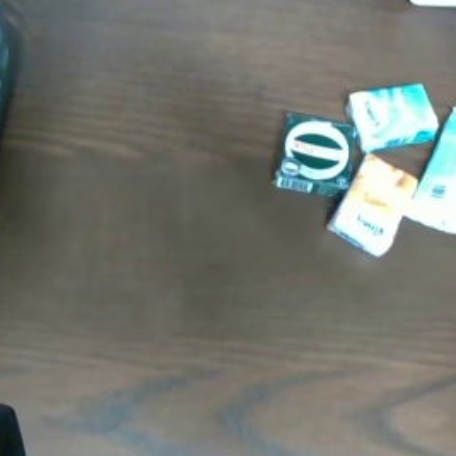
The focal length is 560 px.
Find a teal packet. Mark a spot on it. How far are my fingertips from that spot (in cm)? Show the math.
Where the fingertips would meet: at (280, 438), depth ~ 9.5 cm
Teal packet: at (393, 115), depth ~ 49.5 cm
Ahead = object depth - fingertip depth = 49.5 - 9.5 = 40.0 cm
Right of the fingertips ~ 9.6 cm
Down from the fingertips ~ -14.7 cm
Straight-line distance = sqrt(ahead**2 + right**2 + down**2) = sqrt(40.0**2 + 9.6**2 + (-14.7)**2) = 43.7 cm
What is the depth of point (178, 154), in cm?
48.7
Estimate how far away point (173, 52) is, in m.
0.52
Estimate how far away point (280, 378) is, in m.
0.43
